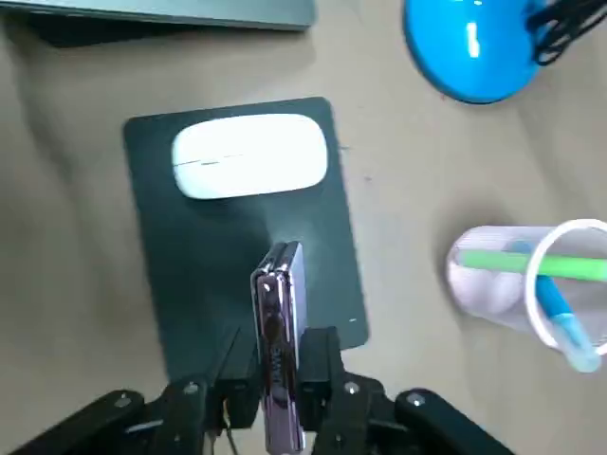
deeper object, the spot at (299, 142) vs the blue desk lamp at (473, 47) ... The blue desk lamp at (473, 47)
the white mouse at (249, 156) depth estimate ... 26.3 cm
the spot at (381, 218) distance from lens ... 31.0 cm
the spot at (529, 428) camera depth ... 33.7 cm
